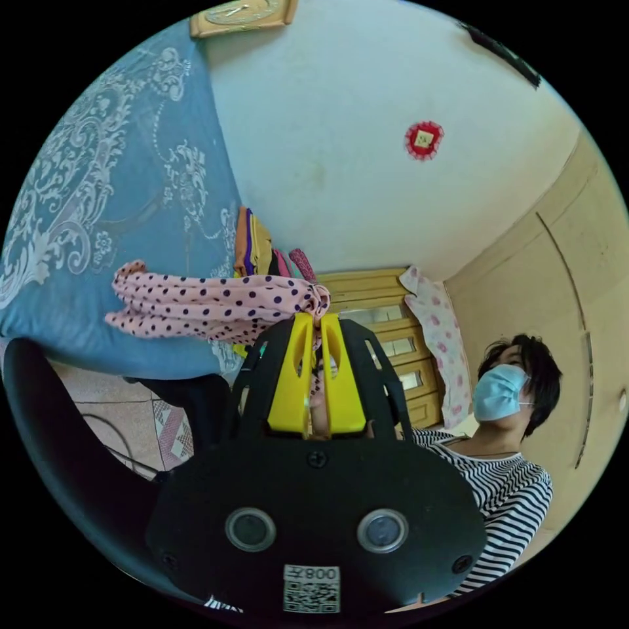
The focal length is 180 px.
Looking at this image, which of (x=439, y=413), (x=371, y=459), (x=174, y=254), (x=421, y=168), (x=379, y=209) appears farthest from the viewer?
(x=439, y=413)

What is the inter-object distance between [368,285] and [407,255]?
663 millimetres

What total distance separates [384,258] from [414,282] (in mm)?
522

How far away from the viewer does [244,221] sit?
3.435 feet

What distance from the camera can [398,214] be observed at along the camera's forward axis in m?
1.457

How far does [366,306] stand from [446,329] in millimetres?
1153

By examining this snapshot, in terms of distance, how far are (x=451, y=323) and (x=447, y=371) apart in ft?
2.210

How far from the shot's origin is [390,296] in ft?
7.323

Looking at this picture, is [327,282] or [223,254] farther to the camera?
[327,282]

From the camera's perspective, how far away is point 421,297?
2206mm

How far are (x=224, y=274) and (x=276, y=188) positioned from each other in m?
0.779

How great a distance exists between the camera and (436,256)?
2.156 meters

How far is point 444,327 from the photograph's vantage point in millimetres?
2081

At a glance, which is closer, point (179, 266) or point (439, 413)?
point (179, 266)

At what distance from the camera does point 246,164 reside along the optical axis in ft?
2.861

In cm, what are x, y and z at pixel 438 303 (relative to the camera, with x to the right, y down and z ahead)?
(167.8, -23.0, 222.2)

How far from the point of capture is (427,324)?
2.050 meters

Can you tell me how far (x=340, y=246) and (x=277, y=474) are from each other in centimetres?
205.8

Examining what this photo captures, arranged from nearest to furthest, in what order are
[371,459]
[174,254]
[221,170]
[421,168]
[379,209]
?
[371,459]
[174,254]
[221,170]
[421,168]
[379,209]

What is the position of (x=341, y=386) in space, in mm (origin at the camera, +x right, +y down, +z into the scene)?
(11, 29, 75)

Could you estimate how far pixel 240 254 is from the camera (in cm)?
99.1

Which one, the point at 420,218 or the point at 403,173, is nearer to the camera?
the point at 403,173

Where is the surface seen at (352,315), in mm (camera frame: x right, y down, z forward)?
(409, -49, 2115)
